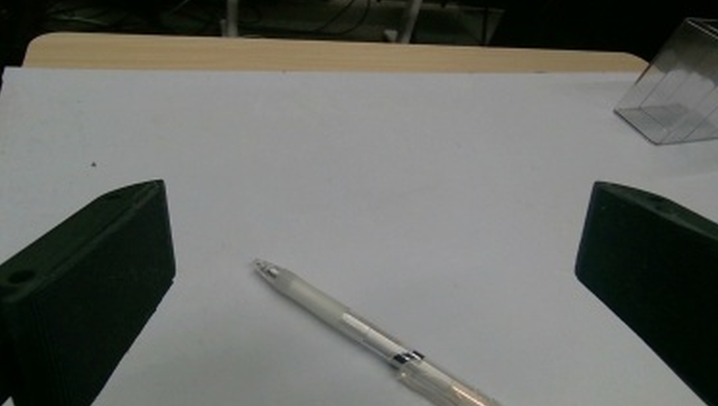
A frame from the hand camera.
Of the spot at pixel (483, 319) and the spot at pixel (91, 55), the one nearer the lens is the spot at pixel (483, 319).
Seen from the camera, the spot at pixel (170, 403) lies at a depth of 172 mm.
The pen near (377, 339) appears at a camera distance of 205 mm.
Seen from the camera, of the spot at pixel (703, 202) and the spot at pixel (527, 352) the further one is the spot at pixel (703, 202).
